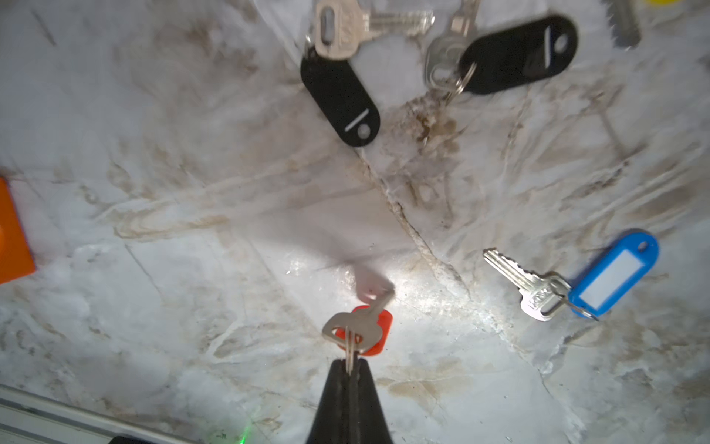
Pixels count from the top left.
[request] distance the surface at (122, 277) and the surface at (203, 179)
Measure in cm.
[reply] approx. 9 cm
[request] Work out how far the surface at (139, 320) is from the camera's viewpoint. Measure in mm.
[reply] approx. 169 mm
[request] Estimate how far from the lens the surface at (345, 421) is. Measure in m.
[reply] approx. 0.07 m
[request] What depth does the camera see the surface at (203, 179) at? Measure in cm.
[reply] approx. 14 cm
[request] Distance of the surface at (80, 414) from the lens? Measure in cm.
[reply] approx. 20 cm
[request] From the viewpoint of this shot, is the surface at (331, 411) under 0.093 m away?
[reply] yes
